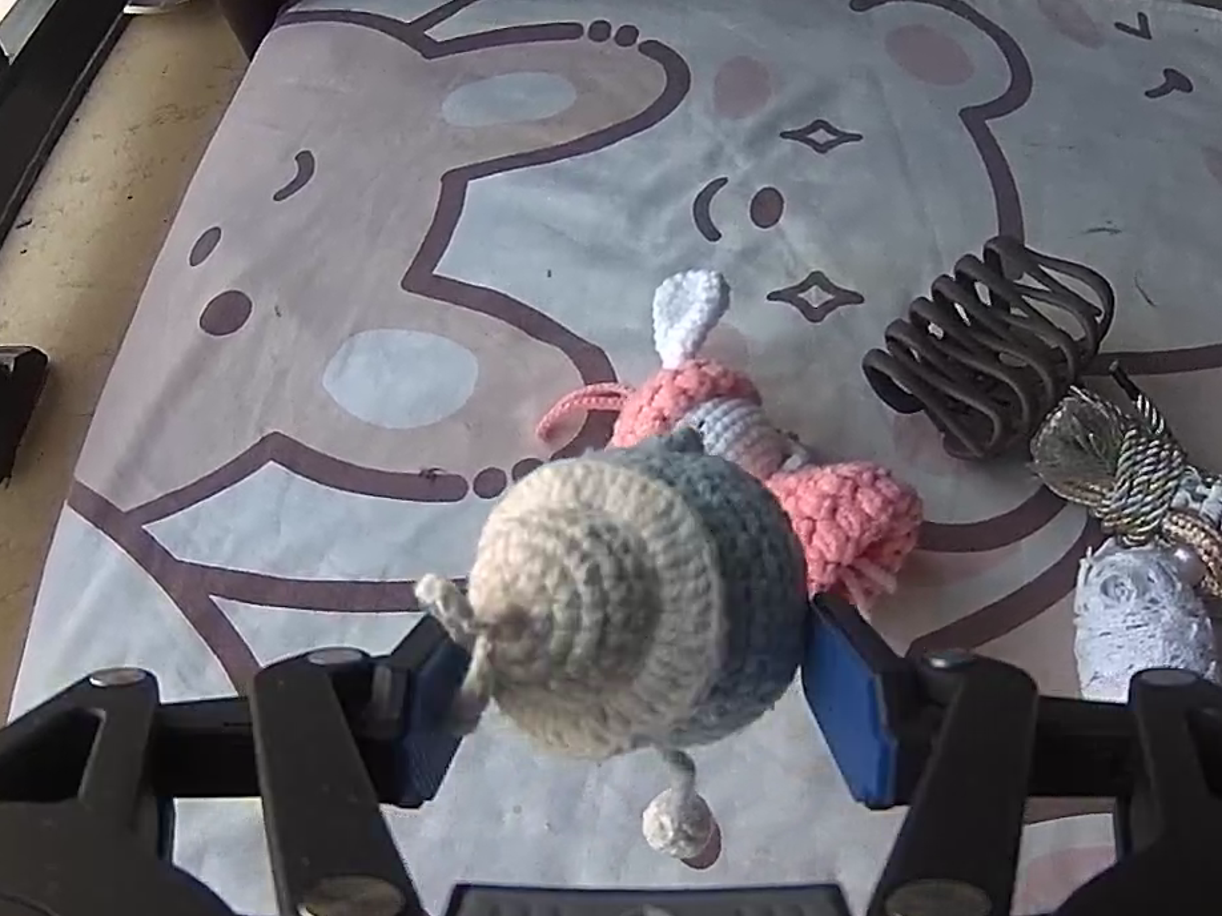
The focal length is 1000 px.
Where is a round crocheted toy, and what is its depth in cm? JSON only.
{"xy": [635, 605], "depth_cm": 12.9}
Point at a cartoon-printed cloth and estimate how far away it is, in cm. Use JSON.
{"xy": [450, 184], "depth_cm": 44.1}
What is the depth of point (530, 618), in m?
0.127
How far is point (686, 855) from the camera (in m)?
0.270
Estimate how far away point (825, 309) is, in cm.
38.7
